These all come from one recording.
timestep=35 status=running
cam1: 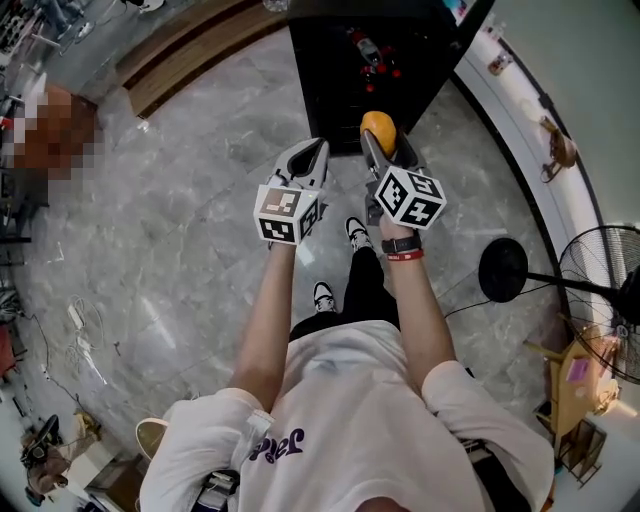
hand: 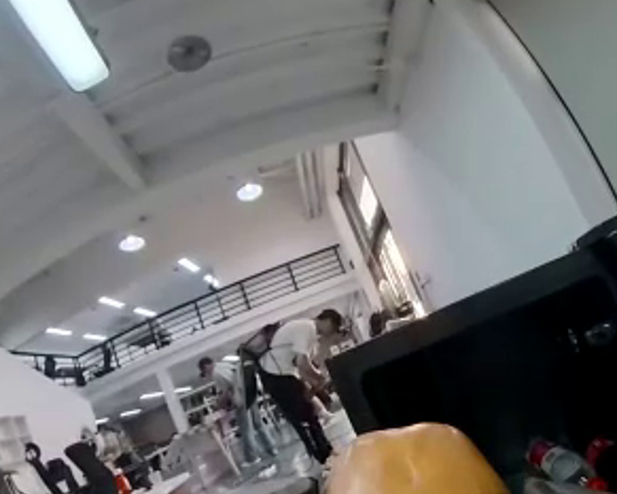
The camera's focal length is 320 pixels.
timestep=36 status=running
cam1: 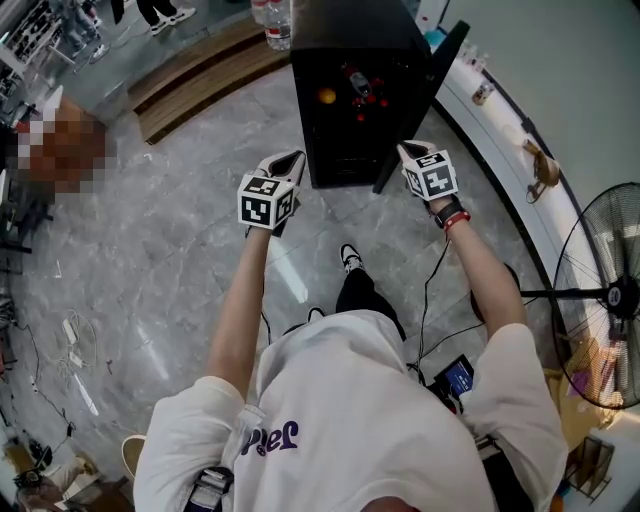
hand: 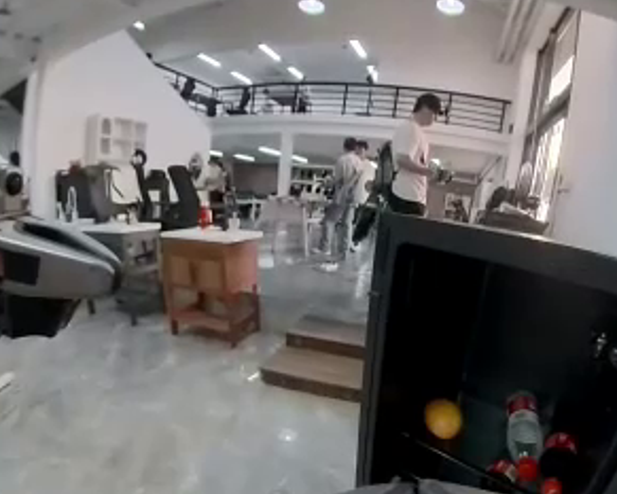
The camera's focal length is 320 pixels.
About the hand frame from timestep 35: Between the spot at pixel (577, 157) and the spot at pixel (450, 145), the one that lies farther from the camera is the spot at pixel (450, 145).
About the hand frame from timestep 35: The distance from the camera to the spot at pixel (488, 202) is 1.73 m.
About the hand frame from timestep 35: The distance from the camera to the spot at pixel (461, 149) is 1.87 m.
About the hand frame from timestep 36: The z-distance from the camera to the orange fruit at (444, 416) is 0.47 m.
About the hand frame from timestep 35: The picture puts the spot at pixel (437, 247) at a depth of 2.67 m.
